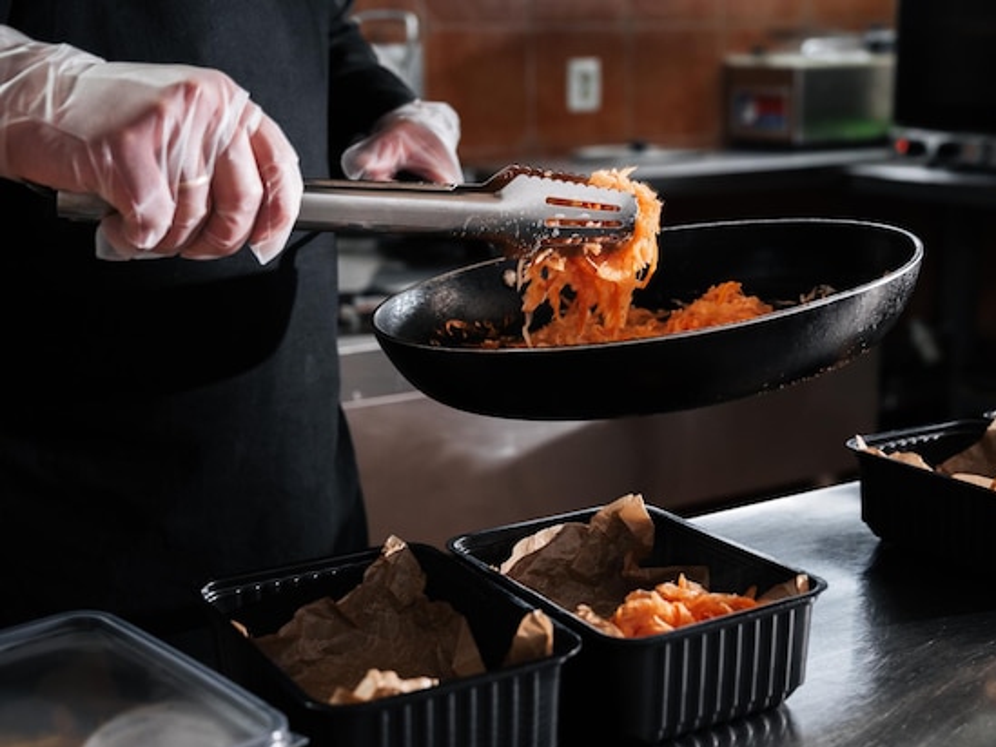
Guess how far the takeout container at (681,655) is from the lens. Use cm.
99 cm

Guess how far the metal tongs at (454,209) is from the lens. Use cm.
105 cm

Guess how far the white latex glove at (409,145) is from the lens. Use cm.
142 cm

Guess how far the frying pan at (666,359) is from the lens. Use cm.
102 cm

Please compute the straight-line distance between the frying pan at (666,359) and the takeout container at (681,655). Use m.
0.14 m

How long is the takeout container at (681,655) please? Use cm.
18 cm

